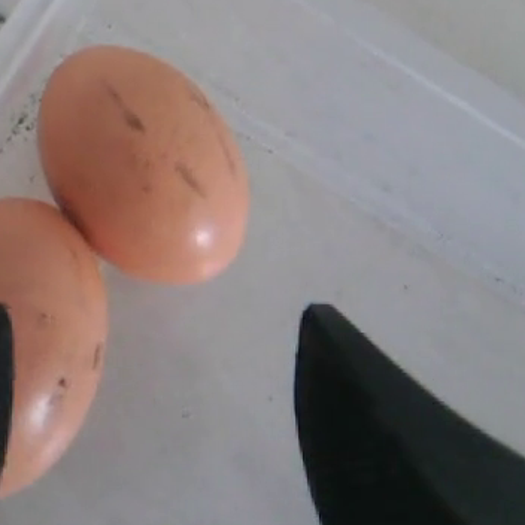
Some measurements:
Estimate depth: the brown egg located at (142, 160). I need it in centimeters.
15 cm
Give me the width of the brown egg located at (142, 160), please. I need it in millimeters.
39 mm
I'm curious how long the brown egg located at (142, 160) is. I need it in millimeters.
56 mm
